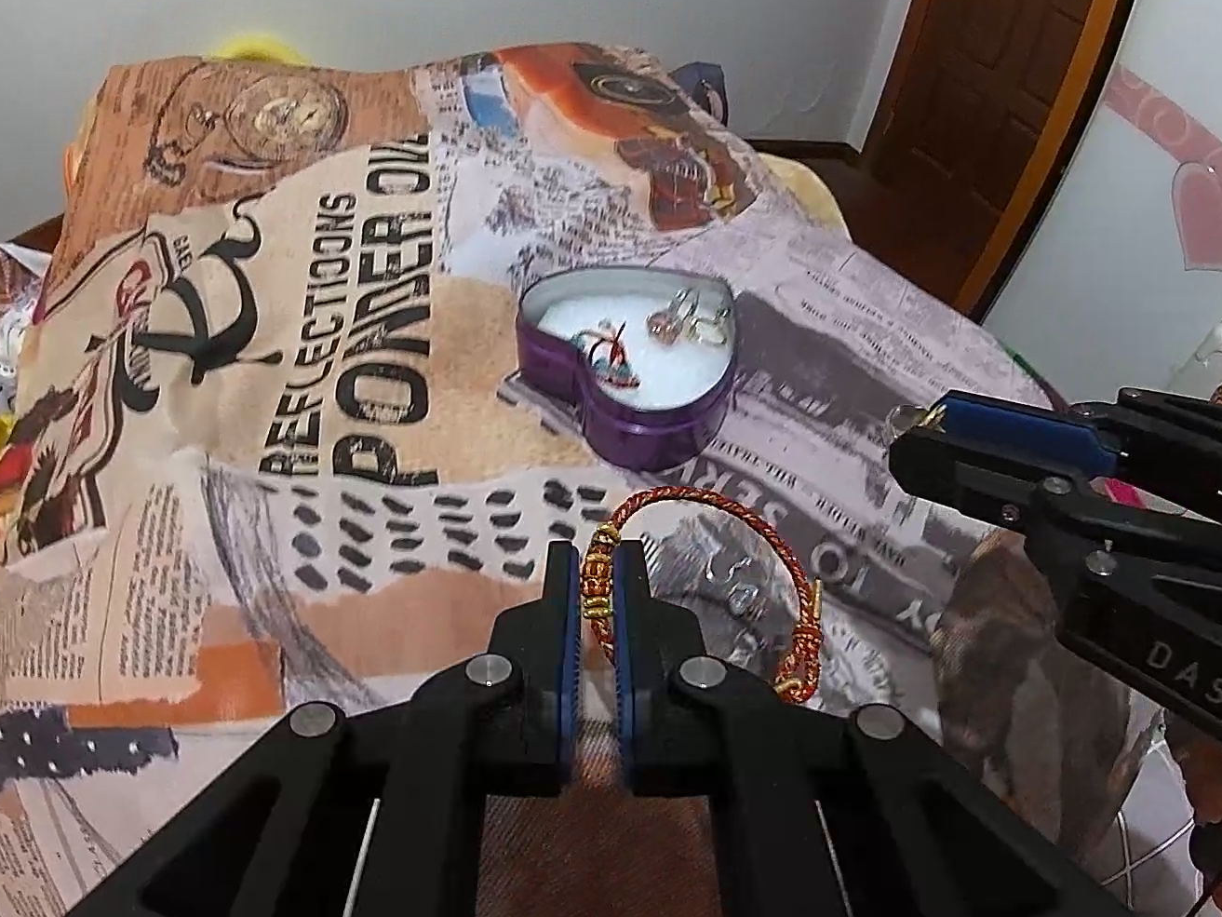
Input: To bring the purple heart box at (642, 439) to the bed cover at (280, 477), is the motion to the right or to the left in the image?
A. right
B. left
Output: B. left
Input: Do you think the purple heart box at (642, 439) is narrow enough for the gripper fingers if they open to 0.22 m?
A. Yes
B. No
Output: A. Yes
